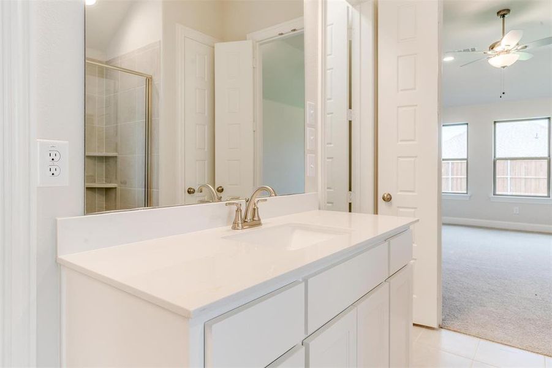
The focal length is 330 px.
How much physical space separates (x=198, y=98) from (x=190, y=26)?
27cm

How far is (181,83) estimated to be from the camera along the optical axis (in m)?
1.18

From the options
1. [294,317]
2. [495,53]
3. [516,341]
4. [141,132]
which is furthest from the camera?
[495,53]

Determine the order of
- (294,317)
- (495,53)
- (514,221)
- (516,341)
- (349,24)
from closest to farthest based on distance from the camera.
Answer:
(294,317) < (516,341) < (349,24) < (495,53) < (514,221)

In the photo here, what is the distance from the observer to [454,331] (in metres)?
2.22

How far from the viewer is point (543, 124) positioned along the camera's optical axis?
5711 mm

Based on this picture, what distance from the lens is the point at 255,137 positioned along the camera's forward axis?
1.54 metres

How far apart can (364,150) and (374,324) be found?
1.49 meters

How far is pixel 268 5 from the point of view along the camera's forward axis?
1597 mm

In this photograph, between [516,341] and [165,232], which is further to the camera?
[516,341]

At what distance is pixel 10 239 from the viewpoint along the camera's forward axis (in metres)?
0.80

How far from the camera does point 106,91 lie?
98 centimetres

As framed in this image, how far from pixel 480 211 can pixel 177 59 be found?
22.4 ft

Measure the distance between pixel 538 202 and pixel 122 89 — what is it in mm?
7004

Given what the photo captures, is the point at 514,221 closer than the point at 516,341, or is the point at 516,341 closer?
the point at 516,341

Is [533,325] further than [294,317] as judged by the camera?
Yes

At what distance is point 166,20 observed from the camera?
1148 mm

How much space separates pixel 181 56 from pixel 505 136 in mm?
6700

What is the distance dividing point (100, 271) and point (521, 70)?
5.52 meters

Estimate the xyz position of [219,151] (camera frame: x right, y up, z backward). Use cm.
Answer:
(-23, 13, -134)

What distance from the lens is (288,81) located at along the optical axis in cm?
179

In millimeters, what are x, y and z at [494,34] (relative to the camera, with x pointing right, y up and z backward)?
(2390, 1637, -3566)

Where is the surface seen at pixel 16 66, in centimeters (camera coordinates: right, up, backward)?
(-63, 29, -80)
